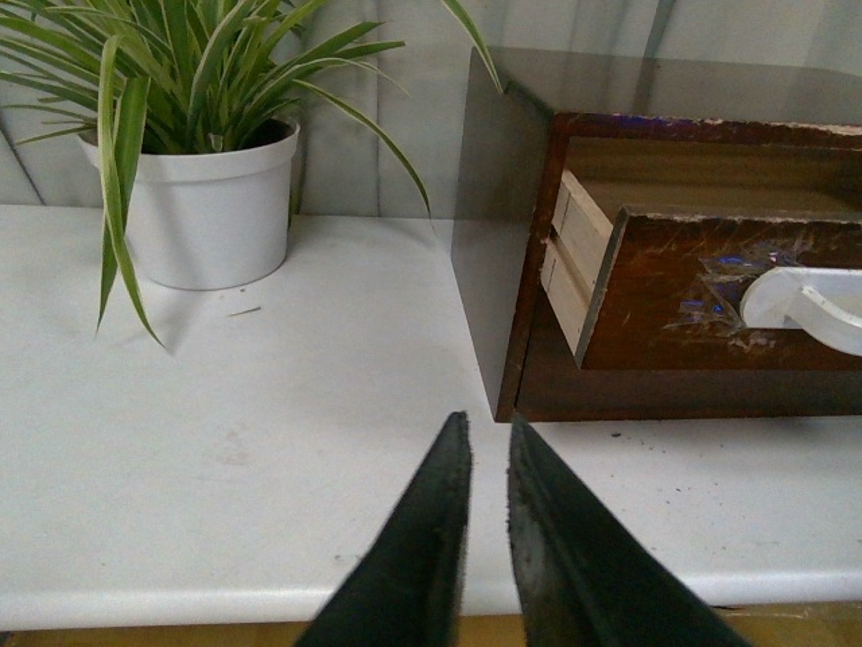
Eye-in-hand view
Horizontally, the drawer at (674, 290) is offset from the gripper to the right.
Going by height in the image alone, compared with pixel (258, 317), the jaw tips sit lower.
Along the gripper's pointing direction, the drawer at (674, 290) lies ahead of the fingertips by 12.2cm.
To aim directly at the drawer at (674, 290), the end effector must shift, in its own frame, down.
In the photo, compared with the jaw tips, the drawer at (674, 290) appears higher.
